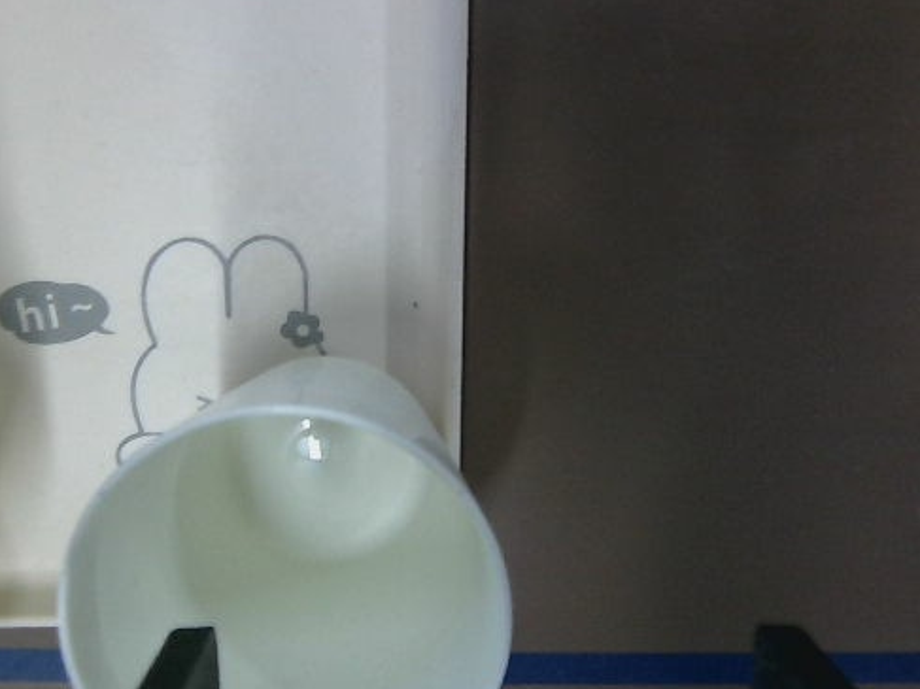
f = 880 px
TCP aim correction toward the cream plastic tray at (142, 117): left by 8.2 centimetres, up by 10.3 centimetres
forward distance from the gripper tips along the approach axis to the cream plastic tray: 6.5 centimetres
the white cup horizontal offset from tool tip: left by 4.6 centimetres
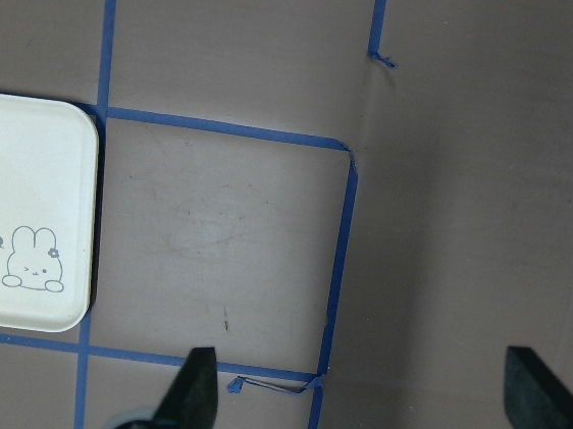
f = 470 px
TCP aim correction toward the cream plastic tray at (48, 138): left by 27.6 centimetres, up by 7.0 centimetres
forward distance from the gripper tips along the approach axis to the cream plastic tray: 28.7 centimetres
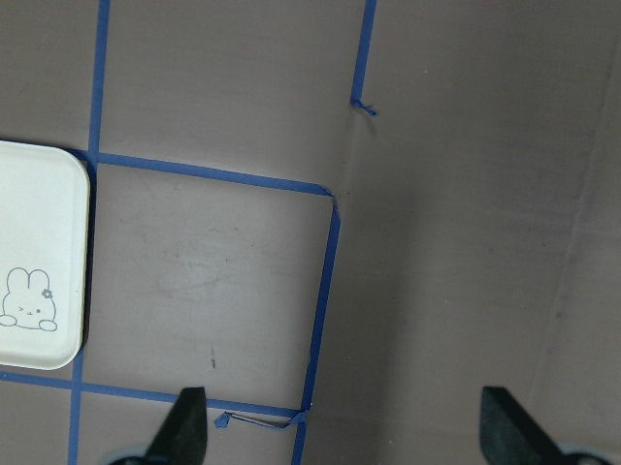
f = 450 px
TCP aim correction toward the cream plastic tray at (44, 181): left by 27.4 centimetres, up by 7.7 centimetres
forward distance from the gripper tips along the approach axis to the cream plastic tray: 28.1 centimetres
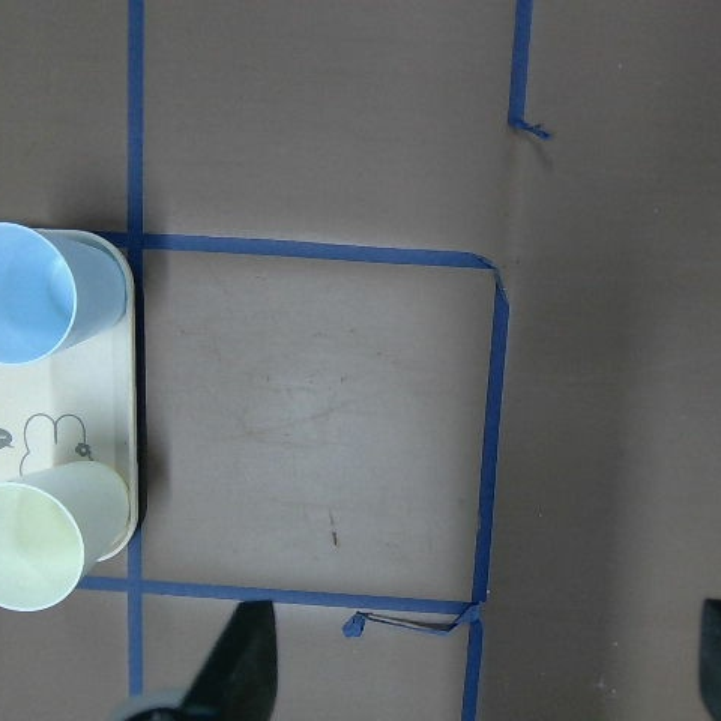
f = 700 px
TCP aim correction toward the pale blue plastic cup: left by 27.4 centimetres, up by 6.9 centimetres
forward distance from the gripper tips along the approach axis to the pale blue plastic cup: 29.6 centimetres
